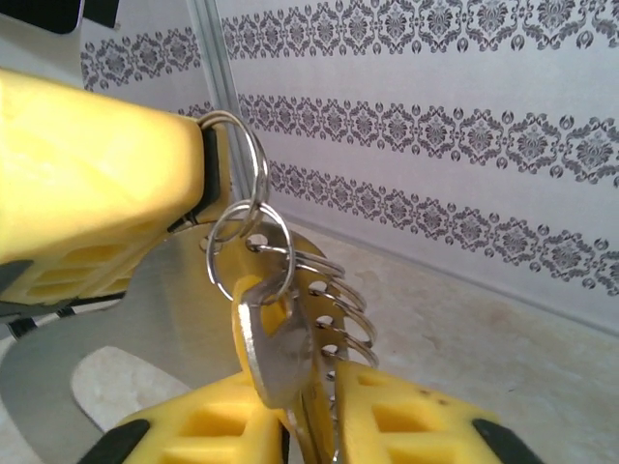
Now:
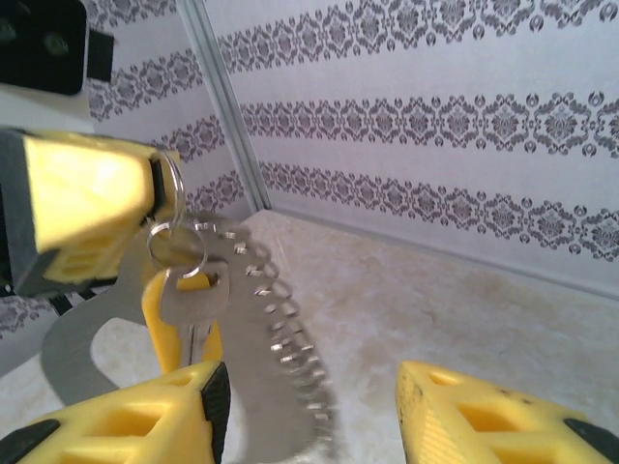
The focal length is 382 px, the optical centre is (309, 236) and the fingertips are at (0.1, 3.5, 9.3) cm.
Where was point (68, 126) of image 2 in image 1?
[49, 75]
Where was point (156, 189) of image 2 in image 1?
[206, 175]
